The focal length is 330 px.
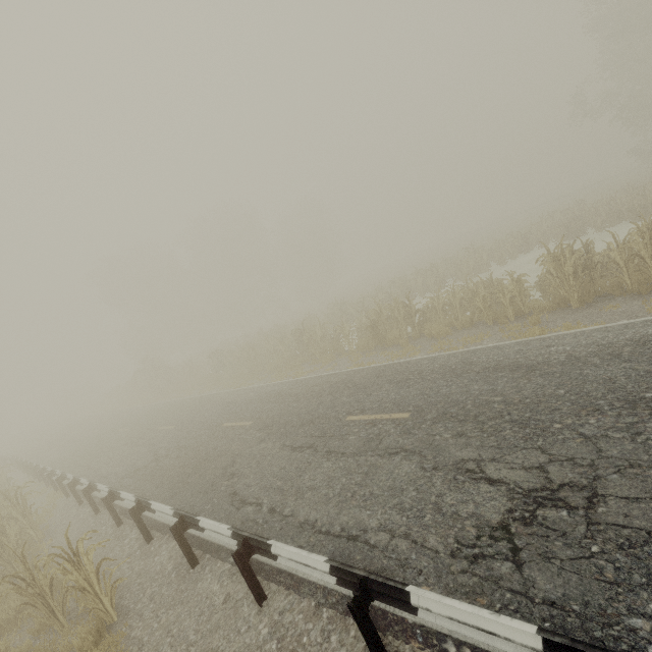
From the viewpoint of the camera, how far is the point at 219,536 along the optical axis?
206 inches

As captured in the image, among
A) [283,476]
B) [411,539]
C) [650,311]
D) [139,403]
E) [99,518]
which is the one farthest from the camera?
[139,403]

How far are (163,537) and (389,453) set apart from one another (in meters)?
5.27

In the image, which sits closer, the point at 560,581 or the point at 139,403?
the point at 560,581

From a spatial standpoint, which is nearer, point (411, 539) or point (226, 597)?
point (411, 539)

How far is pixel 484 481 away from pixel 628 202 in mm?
20651

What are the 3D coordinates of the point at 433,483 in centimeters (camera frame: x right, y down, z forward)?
(165, 241, 500)

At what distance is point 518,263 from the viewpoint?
21.8 metres

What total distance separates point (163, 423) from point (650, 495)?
1747cm

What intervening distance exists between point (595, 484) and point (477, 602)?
2.00 meters

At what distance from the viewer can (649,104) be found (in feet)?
89.8

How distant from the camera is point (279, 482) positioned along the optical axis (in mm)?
6840

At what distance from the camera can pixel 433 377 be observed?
8.52 meters

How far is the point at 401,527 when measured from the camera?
4516 mm

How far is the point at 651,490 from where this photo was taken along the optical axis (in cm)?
356

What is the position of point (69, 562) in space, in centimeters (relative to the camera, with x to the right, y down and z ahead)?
(-406, 375, 516)

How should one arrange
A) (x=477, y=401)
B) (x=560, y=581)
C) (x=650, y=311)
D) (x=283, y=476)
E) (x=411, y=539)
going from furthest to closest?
(x=650, y=311)
(x=283, y=476)
(x=477, y=401)
(x=411, y=539)
(x=560, y=581)

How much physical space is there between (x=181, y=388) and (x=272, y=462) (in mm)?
20961

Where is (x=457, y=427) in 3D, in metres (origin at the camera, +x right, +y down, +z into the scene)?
(2.44, 1.87, 6.02)

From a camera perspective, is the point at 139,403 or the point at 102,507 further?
the point at 139,403
